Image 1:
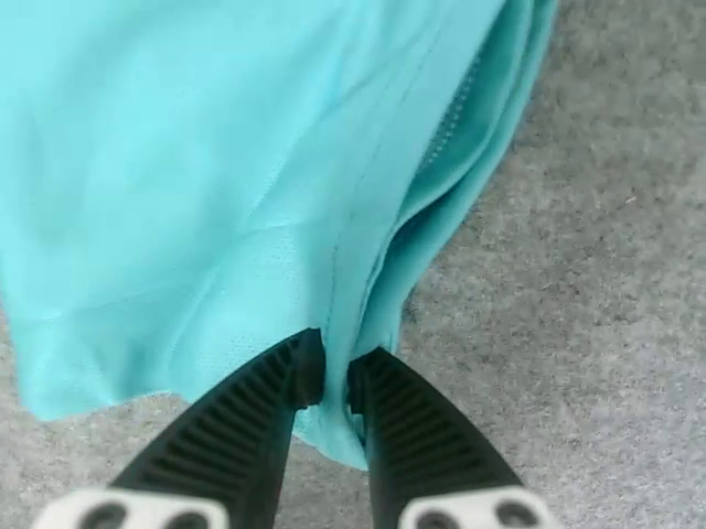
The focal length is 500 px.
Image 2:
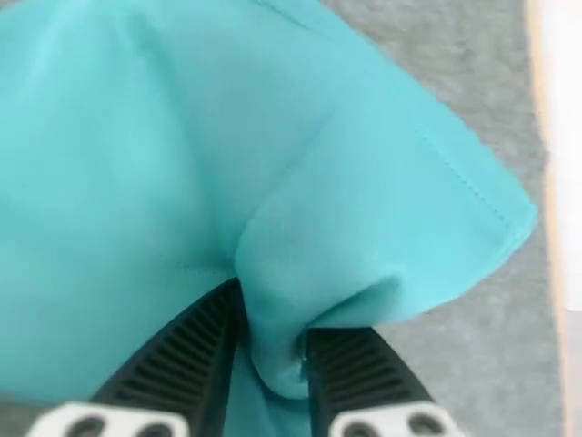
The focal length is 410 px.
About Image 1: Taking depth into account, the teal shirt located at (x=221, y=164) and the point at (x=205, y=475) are four inches apart.
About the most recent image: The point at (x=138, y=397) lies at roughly three inches from the camera.
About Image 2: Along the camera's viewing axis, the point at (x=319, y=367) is four inches out.
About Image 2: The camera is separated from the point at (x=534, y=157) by ten inches.
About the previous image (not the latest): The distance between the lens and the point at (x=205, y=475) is three inches.
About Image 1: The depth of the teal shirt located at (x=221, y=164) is seven inches.
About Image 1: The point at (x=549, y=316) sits eight inches from the camera.
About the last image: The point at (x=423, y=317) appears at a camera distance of eight inches.
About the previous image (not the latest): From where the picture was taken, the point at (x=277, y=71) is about six inches away.
